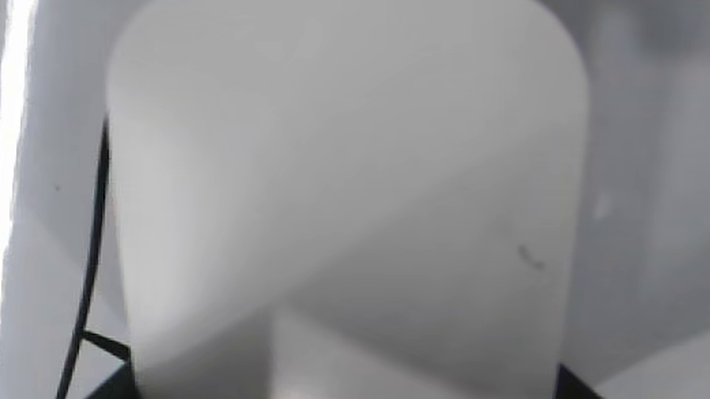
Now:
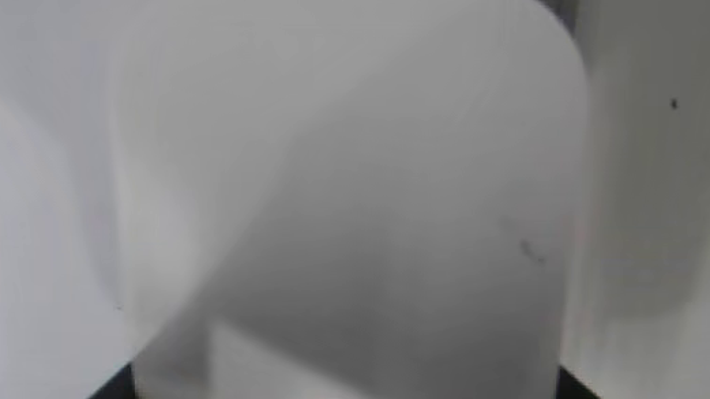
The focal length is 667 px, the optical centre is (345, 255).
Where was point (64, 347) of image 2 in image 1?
out of view
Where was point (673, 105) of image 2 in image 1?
out of view
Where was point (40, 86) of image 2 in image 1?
out of view
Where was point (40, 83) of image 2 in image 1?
out of view
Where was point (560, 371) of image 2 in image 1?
on the gripper
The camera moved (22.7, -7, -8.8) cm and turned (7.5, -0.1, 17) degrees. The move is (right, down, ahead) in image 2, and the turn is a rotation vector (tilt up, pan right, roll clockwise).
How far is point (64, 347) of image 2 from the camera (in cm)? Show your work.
Match in image 1: out of view, so can't triangulate
Estimated depth ≈ 18.0 cm
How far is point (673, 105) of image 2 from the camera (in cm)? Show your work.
Match in image 1: out of view, so can't triangulate
Estimated depth ≈ 15.6 cm
